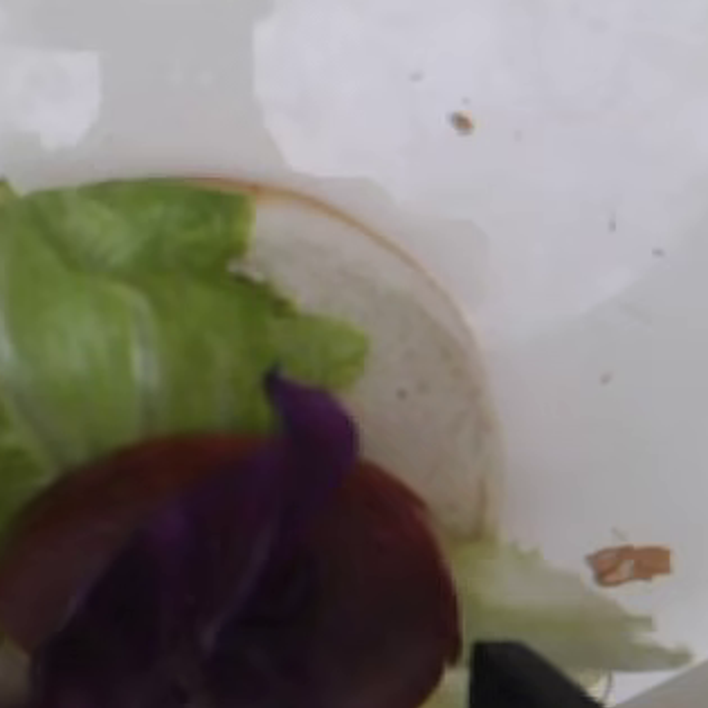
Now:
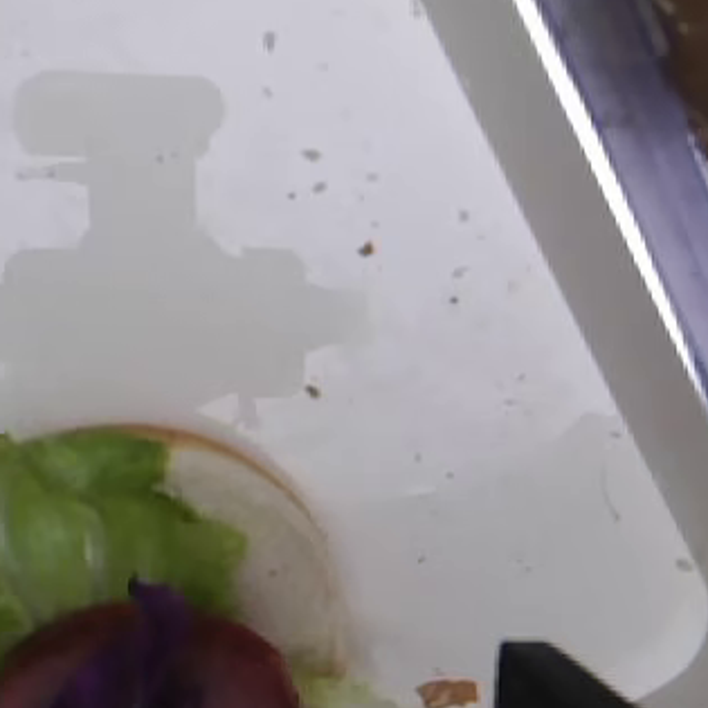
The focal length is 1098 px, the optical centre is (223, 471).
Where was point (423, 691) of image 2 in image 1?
[596, 561]
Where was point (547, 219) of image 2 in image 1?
out of view
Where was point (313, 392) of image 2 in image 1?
[462, 123]
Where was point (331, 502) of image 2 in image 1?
[481, 294]
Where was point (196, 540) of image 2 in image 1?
[294, 345]
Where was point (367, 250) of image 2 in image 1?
out of view
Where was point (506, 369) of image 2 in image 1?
out of view
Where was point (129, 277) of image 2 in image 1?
out of view
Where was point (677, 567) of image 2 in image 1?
out of view
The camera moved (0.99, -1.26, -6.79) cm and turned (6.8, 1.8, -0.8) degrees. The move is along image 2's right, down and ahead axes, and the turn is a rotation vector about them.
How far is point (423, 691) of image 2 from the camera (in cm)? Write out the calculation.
Match in image 1: (596, 561)
Lens distortion: small
Corrected for the turn = (596, 561) rotated by (-6.8, -1.8, 0.8) degrees = (562, 698)
Shift in x = 562 - 423 = 139 px
Pixels from centre = 562 - 223 = 339 px
Depth = (focal length * move right - pixels from centre * move ahead) / shift = (1098 * 0.99 - 339 * (-6.79)) / 139 = (1087.02 - (-2301.81)) / 139 = 3388.83 / 139 = 24.4 cm
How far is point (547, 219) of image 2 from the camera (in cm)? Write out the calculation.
Match in image 1: out of view, so can't triangulate
Estimated depth: about 21.6 cm
